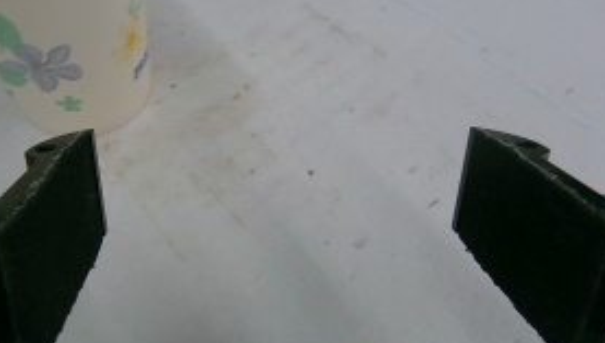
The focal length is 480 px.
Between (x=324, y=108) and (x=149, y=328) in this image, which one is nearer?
(x=149, y=328)

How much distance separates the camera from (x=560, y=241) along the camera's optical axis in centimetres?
8.4

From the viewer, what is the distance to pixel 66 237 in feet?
0.274

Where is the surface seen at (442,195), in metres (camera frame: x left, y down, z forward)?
(-0.049, 0.009, 0.178)

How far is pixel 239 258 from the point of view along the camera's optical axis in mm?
155

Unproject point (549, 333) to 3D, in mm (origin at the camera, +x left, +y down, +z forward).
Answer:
(-42, 28, 86)

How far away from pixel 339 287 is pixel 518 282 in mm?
68

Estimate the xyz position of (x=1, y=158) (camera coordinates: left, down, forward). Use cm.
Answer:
(11.2, -0.5, 16.4)

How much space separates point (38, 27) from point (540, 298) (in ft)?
0.443

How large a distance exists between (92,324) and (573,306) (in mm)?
123

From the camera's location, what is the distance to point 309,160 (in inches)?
7.06

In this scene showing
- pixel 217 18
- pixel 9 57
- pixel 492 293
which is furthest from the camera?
pixel 217 18

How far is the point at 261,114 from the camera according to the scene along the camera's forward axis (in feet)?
0.619

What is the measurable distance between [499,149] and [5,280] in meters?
0.091

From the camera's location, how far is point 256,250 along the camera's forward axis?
157mm

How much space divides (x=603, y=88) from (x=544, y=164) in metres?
0.154

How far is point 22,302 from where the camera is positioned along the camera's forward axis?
0.067 metres

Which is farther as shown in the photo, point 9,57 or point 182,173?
point 182,173

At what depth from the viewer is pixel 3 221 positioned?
0.064 meters

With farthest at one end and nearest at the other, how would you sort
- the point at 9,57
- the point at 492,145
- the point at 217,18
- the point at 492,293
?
the point at 217,18 → the point at 492,293 → the point at 9,57 → the point at 492,145

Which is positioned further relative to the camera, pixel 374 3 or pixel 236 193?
pixel 374 3

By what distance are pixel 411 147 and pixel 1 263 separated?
0.153 meters

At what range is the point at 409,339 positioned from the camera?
5.80 inches
